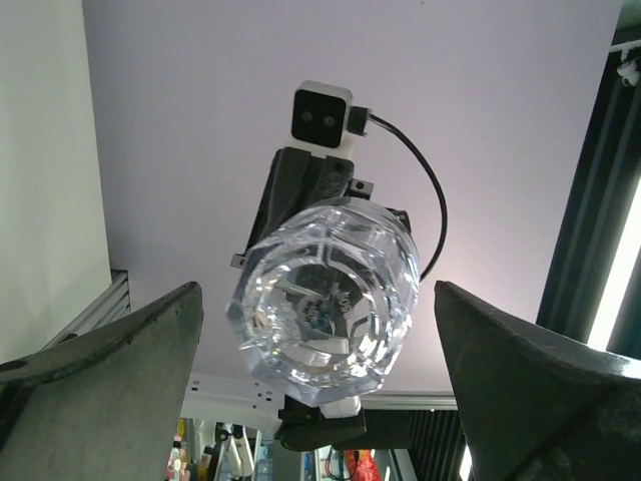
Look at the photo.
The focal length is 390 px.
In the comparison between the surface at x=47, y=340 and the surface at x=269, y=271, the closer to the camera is the surface at x=269, y=271.
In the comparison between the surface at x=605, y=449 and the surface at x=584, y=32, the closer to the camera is the surface at x=605, y=449.
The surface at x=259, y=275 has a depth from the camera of 5.5 inches.
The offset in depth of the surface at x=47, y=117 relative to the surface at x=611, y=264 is -61.4 inches.
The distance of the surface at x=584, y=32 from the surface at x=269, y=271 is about 34.4 inches.
